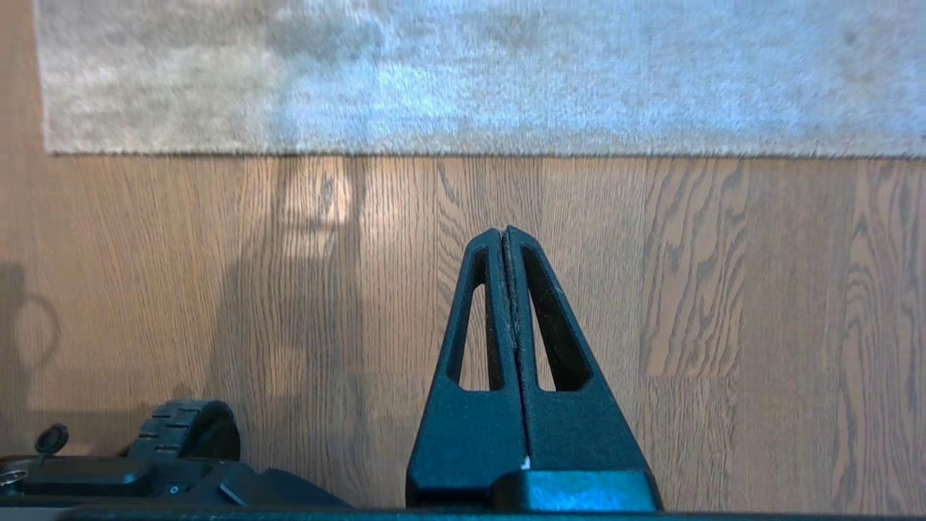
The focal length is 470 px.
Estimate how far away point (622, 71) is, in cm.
54.1
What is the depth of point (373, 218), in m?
0.57
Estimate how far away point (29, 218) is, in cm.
57.9
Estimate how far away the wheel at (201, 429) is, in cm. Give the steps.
Real size ≈ 10.3 cm
Edge pixels: (141, 428), (238, 430)
Size in the image = √((238 − 141)² + (430 − 428)²) = 97 px
Distance from the camera = focal length × real size ÷ size in the image = 470 × 10.3 ÷ 97 = 49.9 cm
